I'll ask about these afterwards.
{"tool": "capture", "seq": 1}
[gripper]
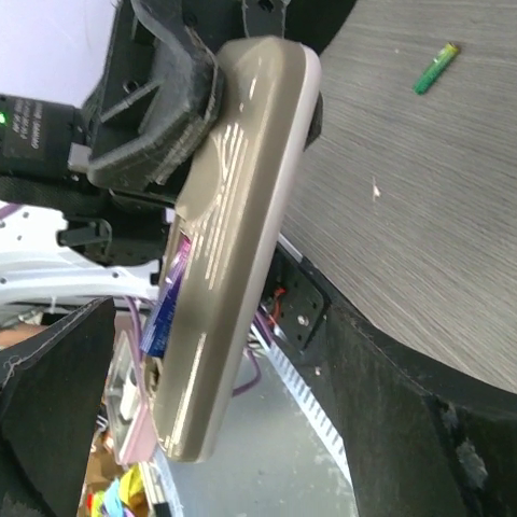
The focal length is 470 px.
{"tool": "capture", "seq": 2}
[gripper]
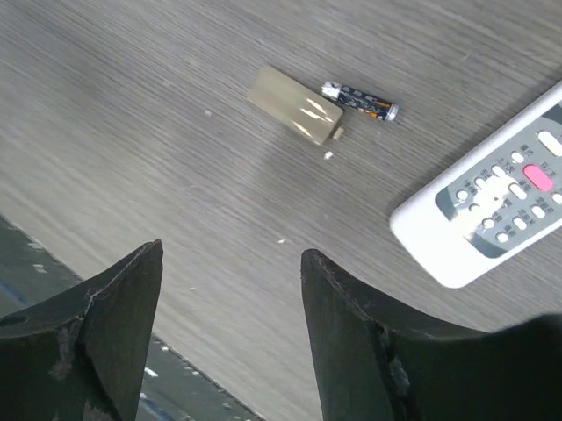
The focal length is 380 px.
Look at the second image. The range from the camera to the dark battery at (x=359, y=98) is 20.4cm.
